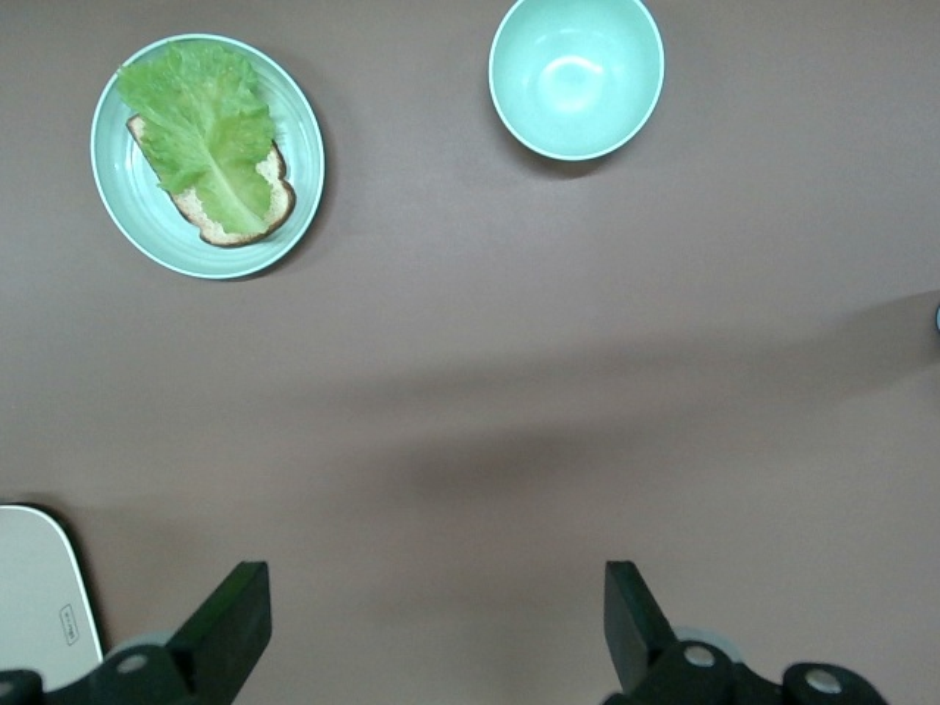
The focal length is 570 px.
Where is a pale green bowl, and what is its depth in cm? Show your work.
Location: (576, 65)
Endpoints: (489, 80), (663, 80)
Size in pixels = 663 - 489 = 174 px
Actual size: about 13.5 cm
Depth = focal length * actual size / size in pixels = 570 * 13.5 / 174 = 44.2 cm
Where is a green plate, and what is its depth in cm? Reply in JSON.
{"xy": [141, 209], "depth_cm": 50.0}
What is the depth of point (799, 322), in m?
0.52
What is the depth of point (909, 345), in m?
0.52
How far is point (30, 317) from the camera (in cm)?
53.1
